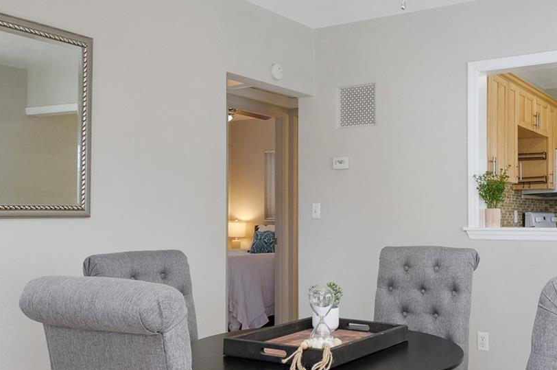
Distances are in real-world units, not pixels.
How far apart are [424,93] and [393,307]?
191 centimetres

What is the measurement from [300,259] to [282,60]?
140cm

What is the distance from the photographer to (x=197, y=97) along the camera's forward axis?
378 centimetres

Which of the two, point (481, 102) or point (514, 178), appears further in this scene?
point (514, 178)

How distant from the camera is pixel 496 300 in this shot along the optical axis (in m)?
3.82

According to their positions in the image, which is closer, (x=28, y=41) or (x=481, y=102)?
(x=28, y=41)

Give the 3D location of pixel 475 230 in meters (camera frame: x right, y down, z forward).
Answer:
(1.22, 0.28, 3.89)

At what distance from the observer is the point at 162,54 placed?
358 cm

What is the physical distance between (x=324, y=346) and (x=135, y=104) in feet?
6.69

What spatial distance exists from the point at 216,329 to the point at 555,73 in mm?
4161

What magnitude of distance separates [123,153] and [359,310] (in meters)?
1.92

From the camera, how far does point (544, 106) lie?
5621 millimetres

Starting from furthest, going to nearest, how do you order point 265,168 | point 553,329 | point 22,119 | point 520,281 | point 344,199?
point 265,168 → point 344,199 → point 520,281 → point 22,119 → point 553,329

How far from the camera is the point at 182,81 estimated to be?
3.68m

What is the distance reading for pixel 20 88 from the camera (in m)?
2.96

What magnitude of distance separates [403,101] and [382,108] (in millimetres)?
159

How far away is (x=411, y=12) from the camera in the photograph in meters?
4.24

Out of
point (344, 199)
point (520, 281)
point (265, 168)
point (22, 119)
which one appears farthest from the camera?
point (265, 168)

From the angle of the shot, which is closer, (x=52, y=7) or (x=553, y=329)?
(x=553, y=329)

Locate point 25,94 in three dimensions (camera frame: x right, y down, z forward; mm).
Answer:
(-1085, -385, 2970)

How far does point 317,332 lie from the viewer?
207 cm

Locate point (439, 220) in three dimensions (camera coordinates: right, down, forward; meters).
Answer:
(1.03, 0.23, 4.05)

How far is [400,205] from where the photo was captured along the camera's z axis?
13.8 feet
